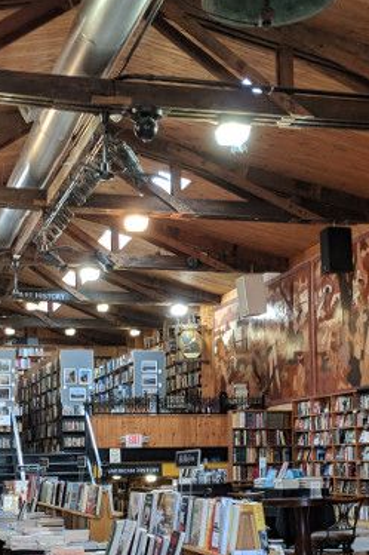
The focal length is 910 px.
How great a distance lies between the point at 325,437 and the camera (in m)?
14.0

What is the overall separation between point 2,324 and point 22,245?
905 cm

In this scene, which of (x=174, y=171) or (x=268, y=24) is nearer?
(x=268, y=24)

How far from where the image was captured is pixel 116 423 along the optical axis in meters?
16.6

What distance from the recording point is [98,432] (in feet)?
54.3

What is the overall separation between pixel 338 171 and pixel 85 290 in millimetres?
8785

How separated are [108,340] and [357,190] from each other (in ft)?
56.9

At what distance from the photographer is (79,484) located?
8.22 metres

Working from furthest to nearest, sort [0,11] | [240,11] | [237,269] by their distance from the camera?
[237,269] → [0,11] → [240,11]

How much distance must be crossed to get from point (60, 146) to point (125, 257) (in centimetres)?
568

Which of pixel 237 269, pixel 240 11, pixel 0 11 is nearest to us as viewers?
pixel 240 11

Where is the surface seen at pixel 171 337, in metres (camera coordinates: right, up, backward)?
(-0.32, -1.43, -21.43)

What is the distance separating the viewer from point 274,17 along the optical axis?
402cm

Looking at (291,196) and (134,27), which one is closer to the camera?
(134,27)

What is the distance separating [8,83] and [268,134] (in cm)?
489

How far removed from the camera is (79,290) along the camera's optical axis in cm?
1980

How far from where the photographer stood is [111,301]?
19.5m

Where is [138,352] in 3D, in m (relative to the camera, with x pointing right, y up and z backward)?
(-1.01, -1.65, -19.89)

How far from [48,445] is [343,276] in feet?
30.3

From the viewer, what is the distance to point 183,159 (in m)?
13.1

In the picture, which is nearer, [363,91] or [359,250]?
[363,91]

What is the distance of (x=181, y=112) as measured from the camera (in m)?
8.44

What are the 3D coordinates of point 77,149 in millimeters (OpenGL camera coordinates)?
(-1181, 1392, -10241)
